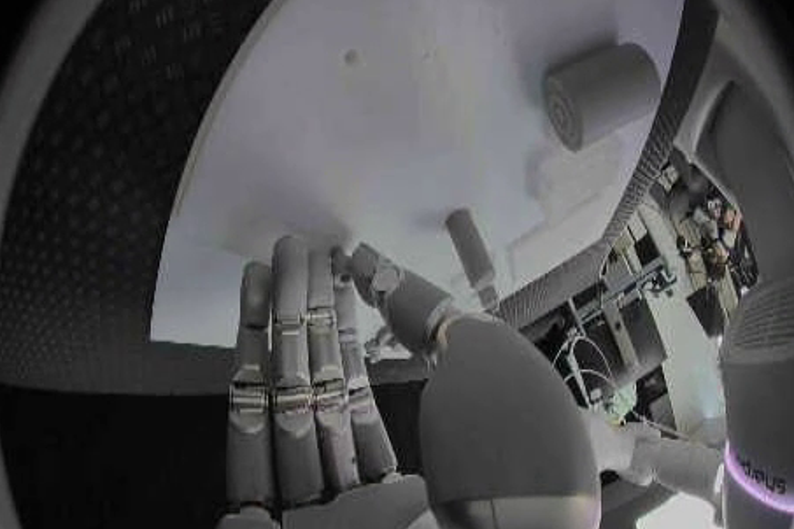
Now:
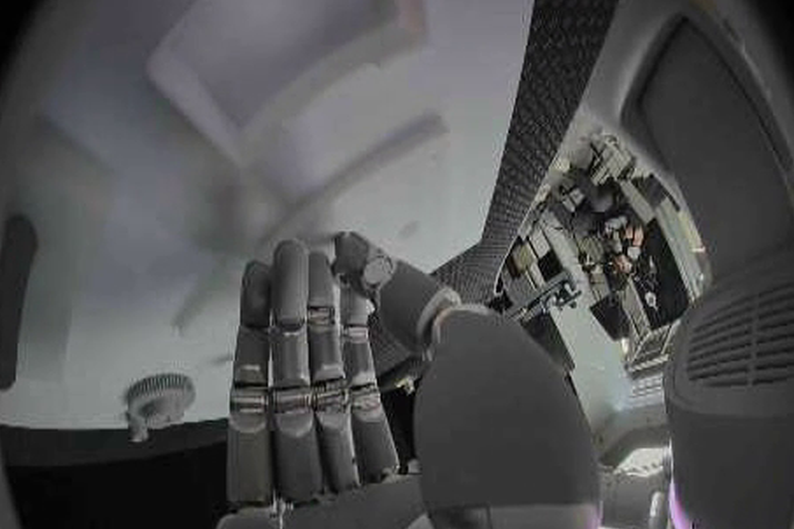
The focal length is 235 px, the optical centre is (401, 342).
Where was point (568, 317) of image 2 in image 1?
[664, 306]
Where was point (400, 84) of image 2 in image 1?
[589, 182]
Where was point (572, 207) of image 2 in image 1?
[668, 185]
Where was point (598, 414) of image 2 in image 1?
[688, 418]
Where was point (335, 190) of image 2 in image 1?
[553, 222]
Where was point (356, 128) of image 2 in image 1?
[570, 199]
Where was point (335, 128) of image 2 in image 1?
[564, 200]
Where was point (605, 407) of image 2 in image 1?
[697, 412]
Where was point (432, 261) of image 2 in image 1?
[571, 254]
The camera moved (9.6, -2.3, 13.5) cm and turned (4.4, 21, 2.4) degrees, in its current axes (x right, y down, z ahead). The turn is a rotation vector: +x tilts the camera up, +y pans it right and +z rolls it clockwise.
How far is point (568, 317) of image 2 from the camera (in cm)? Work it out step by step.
Match in image 1: (664, 306)
Lens distortion: too large to triangulate
Depth by eye ~ 281.8 cm
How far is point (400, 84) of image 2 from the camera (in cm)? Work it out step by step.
Match in image 1: (589, 182)
Lens distortion: too large to triangulate
Depth by eye ~ 7.2 cm
